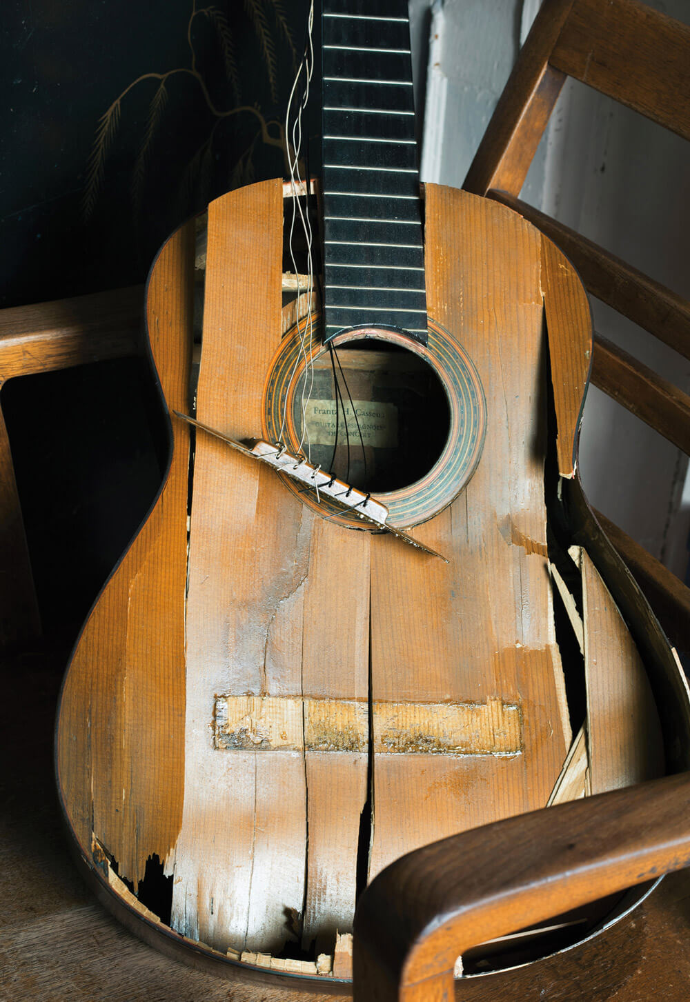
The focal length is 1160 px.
Q: The length of the paper label inside sound hole at 365,417 is what?
A: 5.5 centimeters
Q: 5 centimeters of clearance, enough for the guitar sound hole at 373,415? Answer yes or no.
A: no
Q: Check the length of the metal fret at 375,309.
A: 5.4 centimeters
Q: How far apart, point to point, are the guitar sound hole at 373,415 and the paper label inside sound hole at 365,417?
A: 0.5 centimeters
